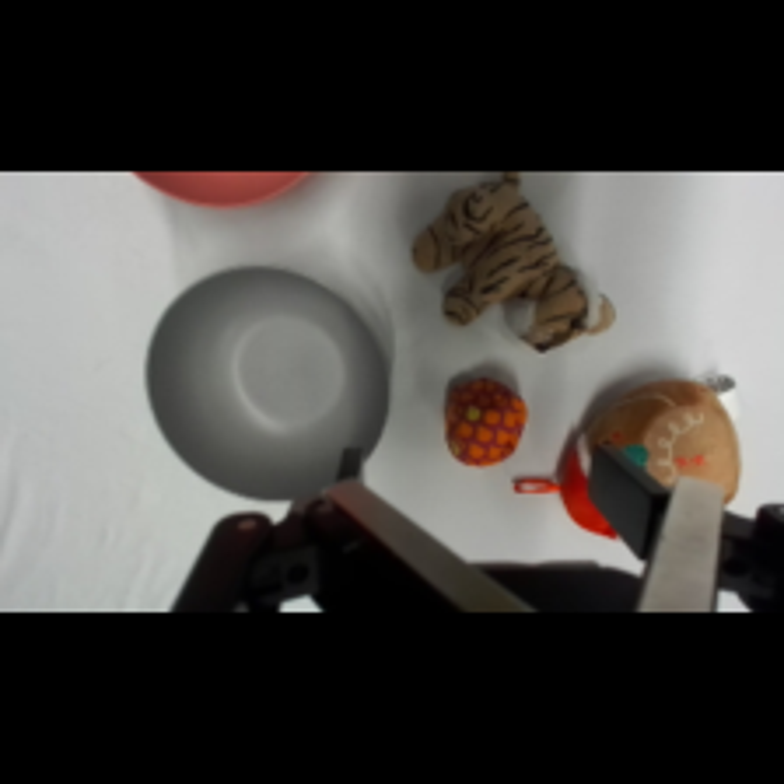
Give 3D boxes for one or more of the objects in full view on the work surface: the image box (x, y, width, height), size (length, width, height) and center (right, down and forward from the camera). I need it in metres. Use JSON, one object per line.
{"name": "tiger plush toy", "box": [413, 172, 203, 182], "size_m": [0.131, 0.090, 0.076], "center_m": [0.082, -0.076, 0.299]}
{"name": "orange patterned ball", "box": [448, 378, 80, 91], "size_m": [0.062, 0.056, 0.056], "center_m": [0.069, 0.020, 0.336]}
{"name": "gray bowl", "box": [147, 270, 241, 230], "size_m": [0.170, 0.166, 0.054], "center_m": [-0.093, -0.005, 0.338]}

